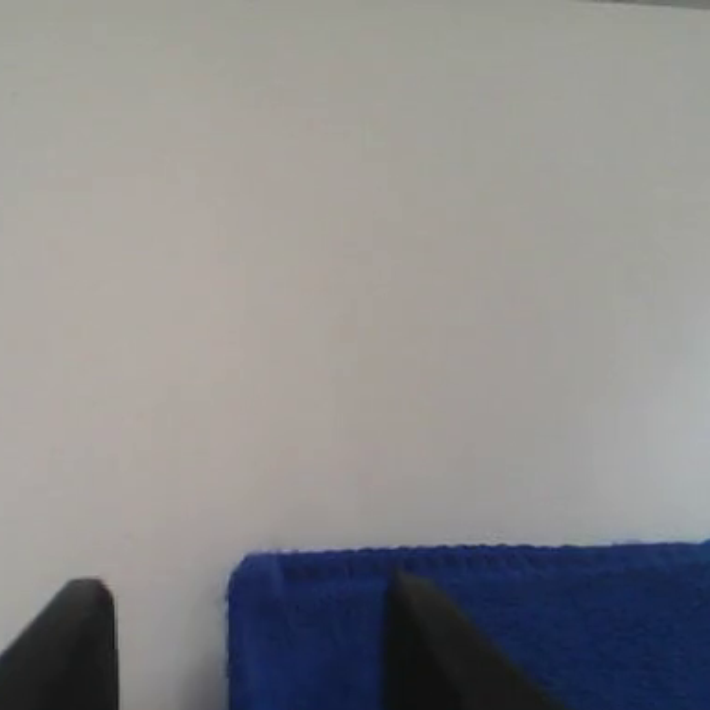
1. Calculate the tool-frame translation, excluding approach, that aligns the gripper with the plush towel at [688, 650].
It's 8.8cm right and 3.8cm down in the gripper's frame.
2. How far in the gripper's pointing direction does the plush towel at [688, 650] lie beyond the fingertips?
Close to 5.1cm.
